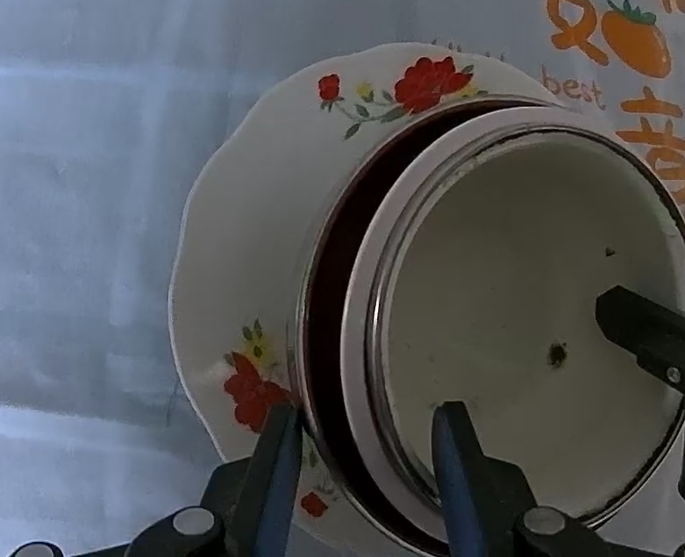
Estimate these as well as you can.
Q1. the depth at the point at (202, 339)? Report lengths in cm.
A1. It's 15.6 centimeters away.

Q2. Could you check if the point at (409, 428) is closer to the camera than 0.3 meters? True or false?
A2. true

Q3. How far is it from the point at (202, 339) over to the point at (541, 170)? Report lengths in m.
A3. The distance is about 0.110 meters.

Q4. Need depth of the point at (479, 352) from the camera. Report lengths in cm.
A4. It's about 16.7 centimeters away.

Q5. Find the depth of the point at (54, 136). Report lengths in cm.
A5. Roughly 19.0 centimeters from the viewpoint.

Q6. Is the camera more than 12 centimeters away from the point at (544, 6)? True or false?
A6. true

